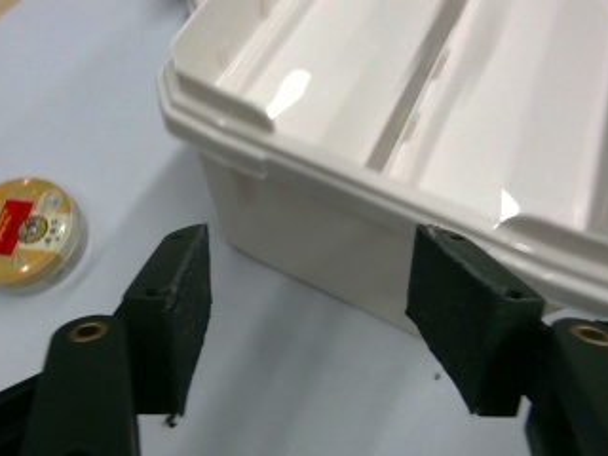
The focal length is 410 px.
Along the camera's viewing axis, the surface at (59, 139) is 288mm out.
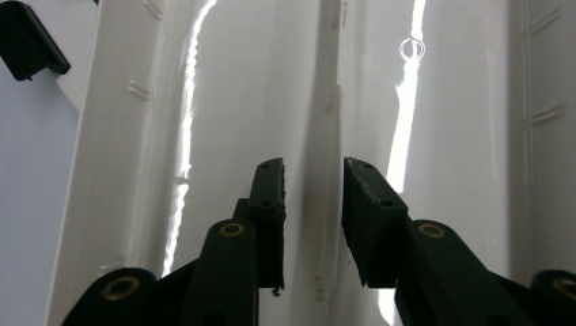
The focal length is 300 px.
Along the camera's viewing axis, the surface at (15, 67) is 218mm out.
